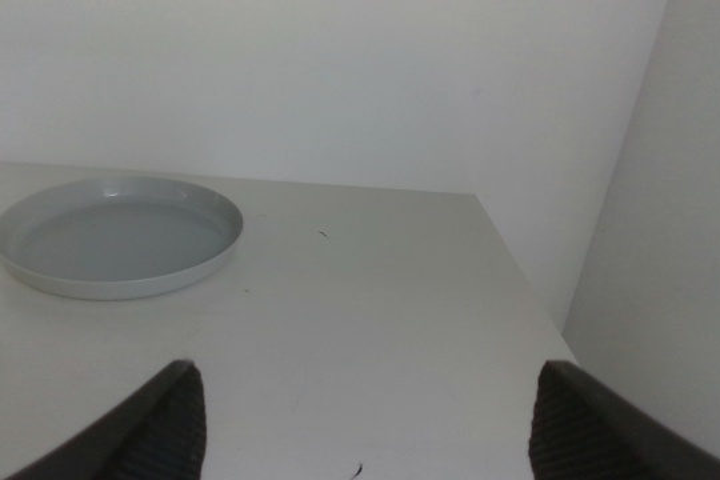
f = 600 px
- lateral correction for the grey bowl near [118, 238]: left
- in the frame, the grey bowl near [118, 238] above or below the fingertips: above
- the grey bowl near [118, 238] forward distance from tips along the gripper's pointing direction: 0.367 meters
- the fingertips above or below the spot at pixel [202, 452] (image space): above
